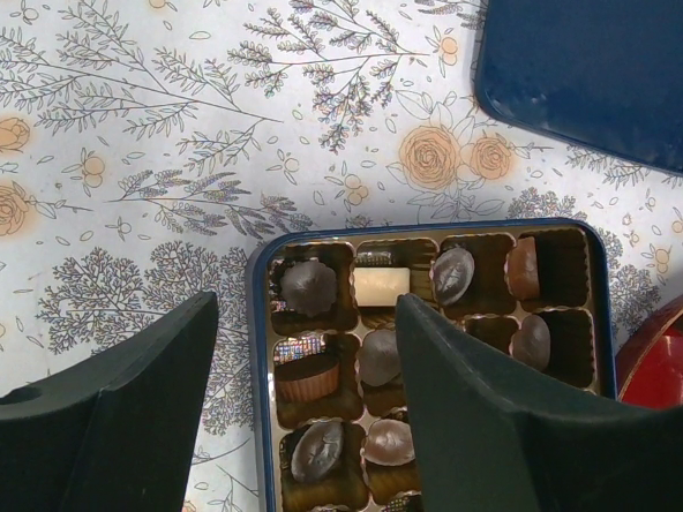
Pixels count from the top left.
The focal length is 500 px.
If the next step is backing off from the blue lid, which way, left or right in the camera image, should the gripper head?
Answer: left
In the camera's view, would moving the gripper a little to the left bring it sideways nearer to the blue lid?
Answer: no
